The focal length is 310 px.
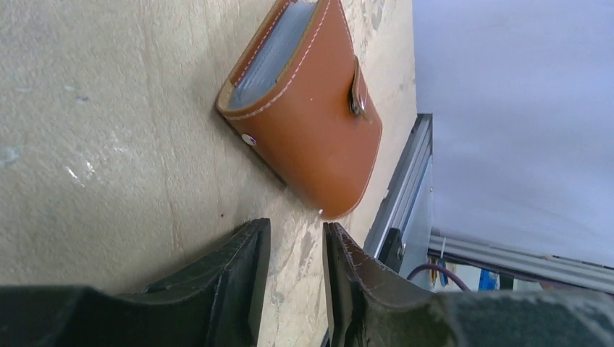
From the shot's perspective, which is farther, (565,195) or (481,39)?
(565,195)

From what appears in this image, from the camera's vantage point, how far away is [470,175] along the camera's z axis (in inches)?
19.83

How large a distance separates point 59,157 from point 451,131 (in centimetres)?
47.8

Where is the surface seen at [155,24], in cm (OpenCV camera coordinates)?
(-4.8, -4.6, 9.4)

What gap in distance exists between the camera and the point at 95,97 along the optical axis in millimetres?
83

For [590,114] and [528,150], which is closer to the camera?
[590,114]

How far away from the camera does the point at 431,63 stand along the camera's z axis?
40.4 cm

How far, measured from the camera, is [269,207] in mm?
159

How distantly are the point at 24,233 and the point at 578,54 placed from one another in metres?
0.451

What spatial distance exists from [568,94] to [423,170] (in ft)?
0.632

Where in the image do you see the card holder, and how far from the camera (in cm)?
[311,108], 12.9 cm

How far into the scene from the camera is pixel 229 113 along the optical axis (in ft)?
0.373

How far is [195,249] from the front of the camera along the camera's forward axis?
0.396ft

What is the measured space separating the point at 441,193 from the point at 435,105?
0.609 feet

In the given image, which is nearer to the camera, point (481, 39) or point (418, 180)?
point (481, 39)

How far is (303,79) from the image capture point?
0.121 meters

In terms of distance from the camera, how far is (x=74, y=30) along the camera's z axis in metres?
0.076

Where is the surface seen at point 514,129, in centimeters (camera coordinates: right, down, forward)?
(27.3, -6.3, 41.5)
